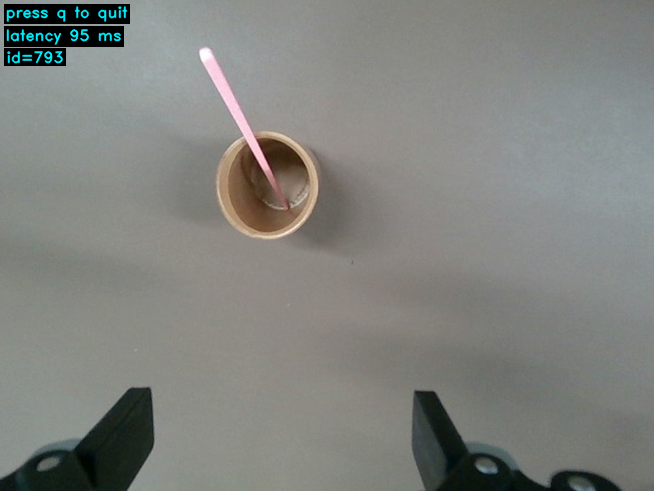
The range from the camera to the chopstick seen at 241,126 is 0.316m.
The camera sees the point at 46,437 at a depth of 0.537m.
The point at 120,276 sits 0.491m from the camera.
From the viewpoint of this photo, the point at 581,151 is 0.458m away.
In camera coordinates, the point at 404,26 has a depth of 0.432m.
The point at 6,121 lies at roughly 0.453m from the camera.
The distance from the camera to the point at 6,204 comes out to 0.473m.
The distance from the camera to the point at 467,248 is 0.481m.
